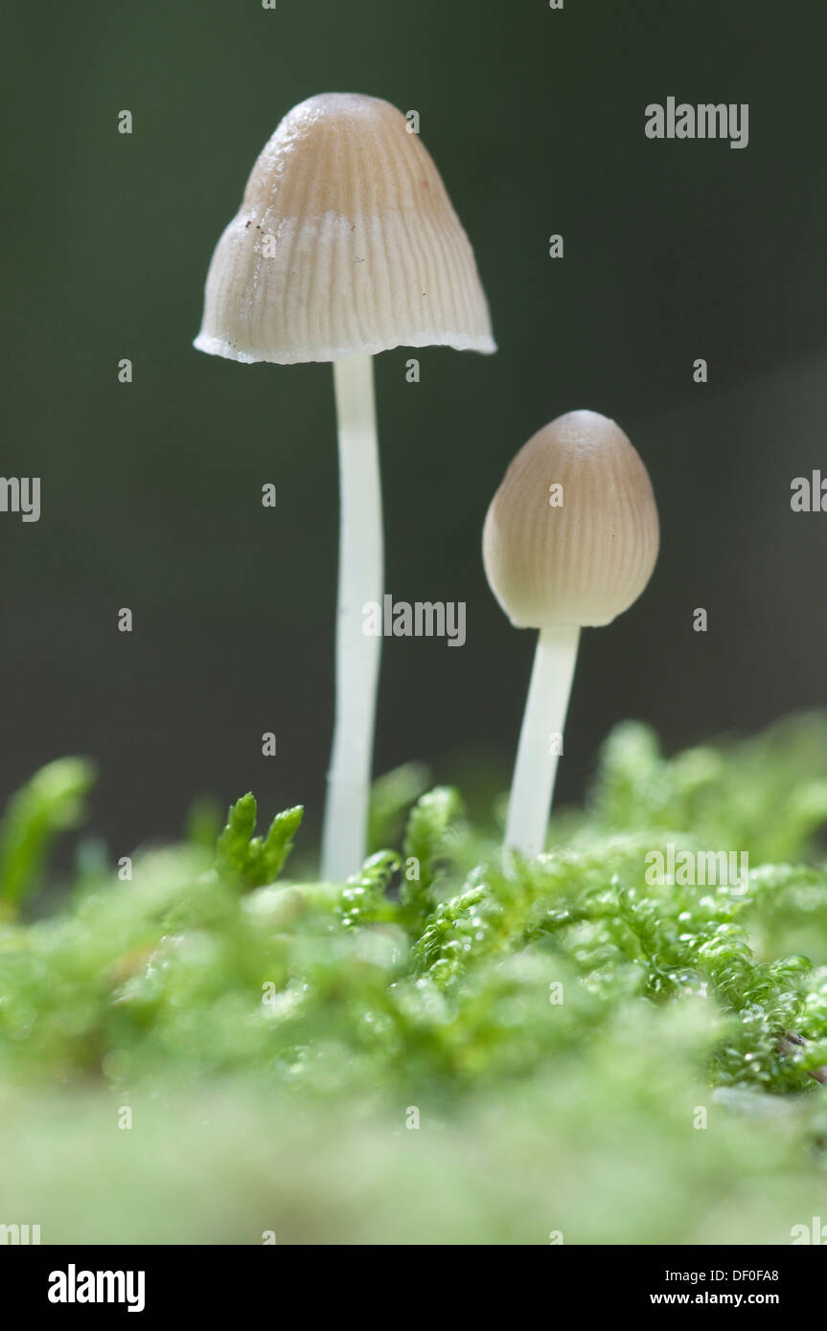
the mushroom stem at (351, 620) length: 3 centimetres.
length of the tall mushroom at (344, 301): 4 centimetres.
